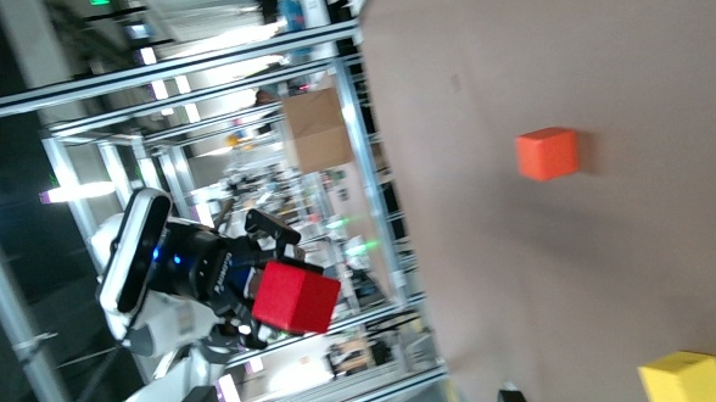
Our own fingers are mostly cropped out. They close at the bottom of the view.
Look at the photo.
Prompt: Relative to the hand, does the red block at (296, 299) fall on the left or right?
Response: left

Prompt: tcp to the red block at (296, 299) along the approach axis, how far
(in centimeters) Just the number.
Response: 20

